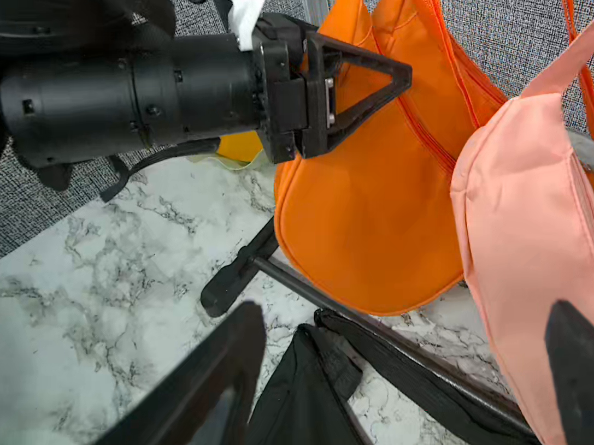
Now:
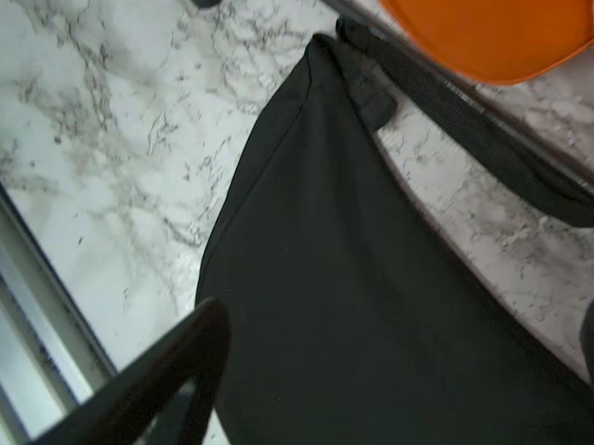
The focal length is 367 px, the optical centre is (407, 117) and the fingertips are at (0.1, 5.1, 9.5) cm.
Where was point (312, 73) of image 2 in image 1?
[297, 358]
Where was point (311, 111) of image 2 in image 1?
[297, 391]
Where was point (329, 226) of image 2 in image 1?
out of view
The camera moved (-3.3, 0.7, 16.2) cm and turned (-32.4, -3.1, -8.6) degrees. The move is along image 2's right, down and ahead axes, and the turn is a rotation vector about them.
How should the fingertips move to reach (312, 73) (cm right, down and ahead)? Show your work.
Same point in image 1: (297, 358)
Lens distortion: small, but non-square pixels can throw off triangulation
Depth ≈ 27.8 cm
Right of the camera ≈ -7.2 cm
Down from the camera ≈ -3.1 cm
Offset = (right, down, depth) − fingertips = (-7.2, -3.1, 27.8) − (0.1, 5.1, 9.5) = (-7.3, -8.2, 18.3) cm
Would the fingertips close on that exact spot? no
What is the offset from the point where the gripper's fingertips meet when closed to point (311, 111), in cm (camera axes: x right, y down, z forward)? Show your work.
Same point in image 1: (297, 391)
Lens distortion: small, but non-square pixels can throw off triangulation
Depth ≈ 26.8 cm
Right of the camera = (x − centre x) × depth / focal length = (311 − 407) × 26.8 / 367 = -7.0 cm
Down from the camera = (y − centre y) × depth / focal length = (111 − 117) × 26.8 / 367 = -0.4 cm
Offset = (right, down, depth) − fingertips = (-7.0, -0.4, 26.8) − (0.1, 5.1, 9.5) = (-7.1, -5.5, 17.3) cm
Would the fingertips close on that exact spot? no
